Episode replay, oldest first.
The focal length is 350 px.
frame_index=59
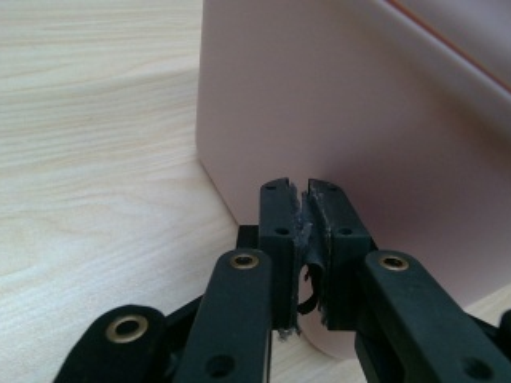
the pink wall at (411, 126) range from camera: 7.2 cm.
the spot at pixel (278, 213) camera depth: 8.7 cm.
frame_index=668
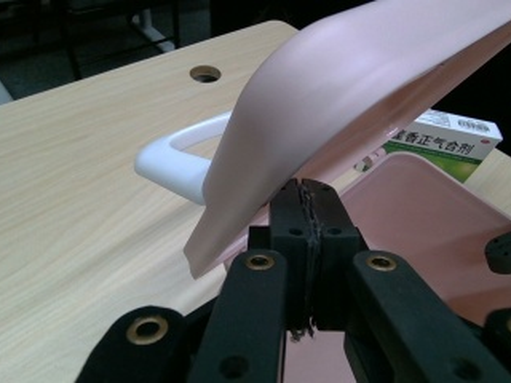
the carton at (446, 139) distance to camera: 38.6 cm.
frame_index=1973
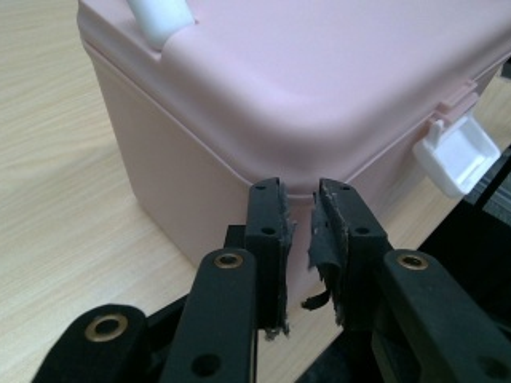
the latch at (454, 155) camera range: 15.8 cm.
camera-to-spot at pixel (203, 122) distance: 12.0 cm.
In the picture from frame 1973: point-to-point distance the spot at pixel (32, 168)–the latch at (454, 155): 29.6 cm.
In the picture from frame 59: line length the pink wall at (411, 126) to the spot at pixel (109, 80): 21.7 cm.
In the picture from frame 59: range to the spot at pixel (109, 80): 23.5 cm.
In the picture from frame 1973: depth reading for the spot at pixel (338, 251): 8.2 cm.
